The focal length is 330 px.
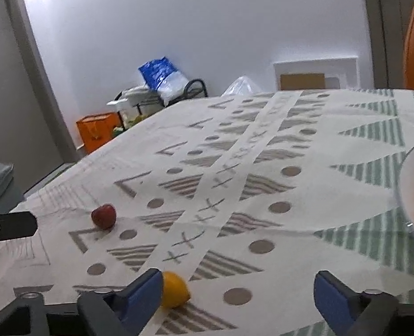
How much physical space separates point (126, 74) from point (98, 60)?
0.29 meters

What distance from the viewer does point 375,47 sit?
1.41m

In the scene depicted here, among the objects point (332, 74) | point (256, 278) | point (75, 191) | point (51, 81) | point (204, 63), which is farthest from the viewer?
point (51, 81)

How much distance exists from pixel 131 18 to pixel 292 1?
42.51 inches

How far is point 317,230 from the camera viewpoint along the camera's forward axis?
0.23 meters

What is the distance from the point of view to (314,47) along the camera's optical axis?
1583mm

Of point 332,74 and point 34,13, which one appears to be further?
point 34,13

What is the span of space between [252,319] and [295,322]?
2.6cm

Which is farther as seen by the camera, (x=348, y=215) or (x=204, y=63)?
(x=204, y=63)

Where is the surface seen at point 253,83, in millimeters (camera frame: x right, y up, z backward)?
(242, 455, -1735)

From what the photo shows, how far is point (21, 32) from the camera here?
226.2cm

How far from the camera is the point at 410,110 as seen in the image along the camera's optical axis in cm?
35.4

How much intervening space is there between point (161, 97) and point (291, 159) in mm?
1833

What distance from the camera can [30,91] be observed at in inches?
98.22

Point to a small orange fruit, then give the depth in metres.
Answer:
(174,289), 0.194 metres

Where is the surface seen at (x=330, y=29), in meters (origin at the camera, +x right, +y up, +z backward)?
(0.604, 0.717, -1.491)

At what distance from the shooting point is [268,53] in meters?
1.73

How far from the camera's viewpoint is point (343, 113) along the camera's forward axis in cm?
39.8
